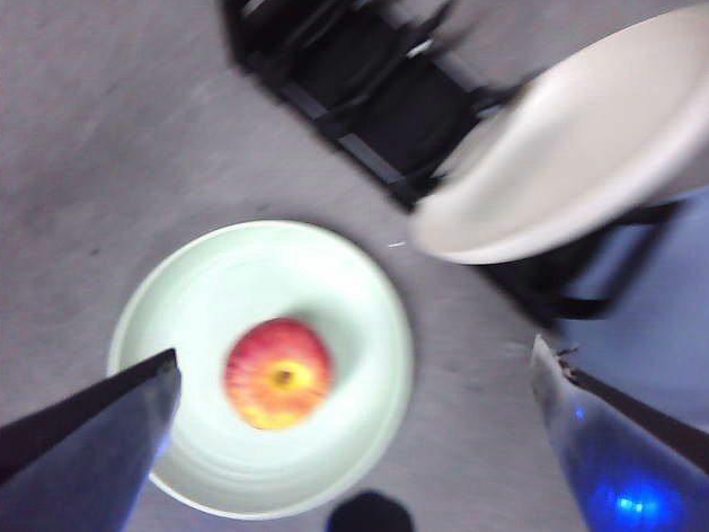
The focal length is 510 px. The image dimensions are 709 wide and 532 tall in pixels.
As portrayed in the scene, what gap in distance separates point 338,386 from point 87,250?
20.5cm

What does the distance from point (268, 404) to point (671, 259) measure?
0.306 m

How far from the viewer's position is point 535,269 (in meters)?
0.402

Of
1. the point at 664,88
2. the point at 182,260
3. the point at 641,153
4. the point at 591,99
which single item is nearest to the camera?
the point at 641,153

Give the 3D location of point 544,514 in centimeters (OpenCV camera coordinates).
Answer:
(3.8, 4.9, 10.0)

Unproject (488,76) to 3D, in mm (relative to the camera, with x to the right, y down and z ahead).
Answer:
(115, -163, 435)

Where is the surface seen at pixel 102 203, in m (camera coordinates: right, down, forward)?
(-0.183, -0.046, 0.374)

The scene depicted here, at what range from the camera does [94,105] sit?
1.256 feet

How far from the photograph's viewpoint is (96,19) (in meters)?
0.392

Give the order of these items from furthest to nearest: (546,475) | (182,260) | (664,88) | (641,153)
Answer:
(182,260) > (664,88) > (641,153) > (546,475)

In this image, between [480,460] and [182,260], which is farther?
[480,460]

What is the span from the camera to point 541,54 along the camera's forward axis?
1.465 ft

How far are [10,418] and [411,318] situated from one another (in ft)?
0.936

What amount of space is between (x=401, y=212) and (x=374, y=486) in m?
0.208

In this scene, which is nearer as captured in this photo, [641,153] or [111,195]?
[641,153]

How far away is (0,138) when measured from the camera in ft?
1.213

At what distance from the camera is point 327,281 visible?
0.383m

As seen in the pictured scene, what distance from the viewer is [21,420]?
69mm

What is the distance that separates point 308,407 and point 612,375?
0.204 metres

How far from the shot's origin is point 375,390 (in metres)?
0.370

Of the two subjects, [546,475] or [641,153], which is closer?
[546,475]

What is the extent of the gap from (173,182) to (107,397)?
1.075 ft

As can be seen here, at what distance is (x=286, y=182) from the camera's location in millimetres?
396
